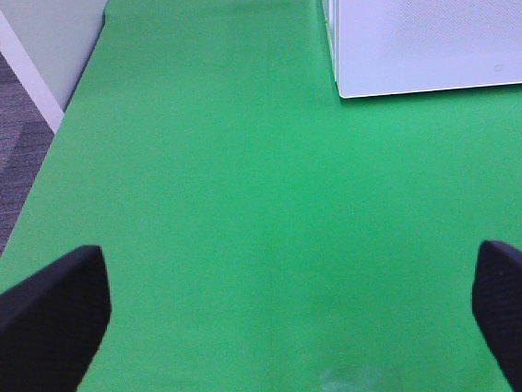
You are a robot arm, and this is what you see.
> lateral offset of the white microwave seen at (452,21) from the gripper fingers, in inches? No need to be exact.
right: 7
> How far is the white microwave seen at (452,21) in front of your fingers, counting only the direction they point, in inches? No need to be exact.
15
